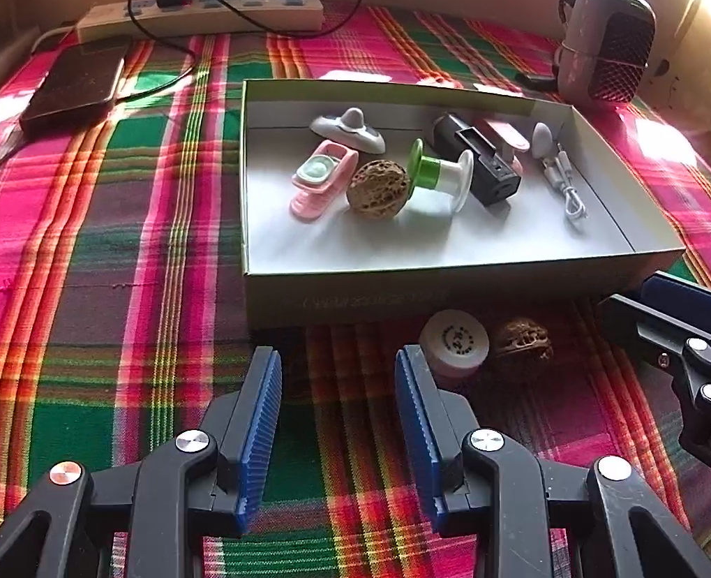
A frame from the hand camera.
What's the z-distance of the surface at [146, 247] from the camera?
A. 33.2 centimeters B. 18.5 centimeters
B.

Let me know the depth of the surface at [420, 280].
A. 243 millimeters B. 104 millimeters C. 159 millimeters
C.

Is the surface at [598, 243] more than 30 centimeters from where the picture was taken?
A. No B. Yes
A.

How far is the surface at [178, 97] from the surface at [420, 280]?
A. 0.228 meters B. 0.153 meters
A.

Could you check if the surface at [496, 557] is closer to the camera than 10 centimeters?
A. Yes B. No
A.

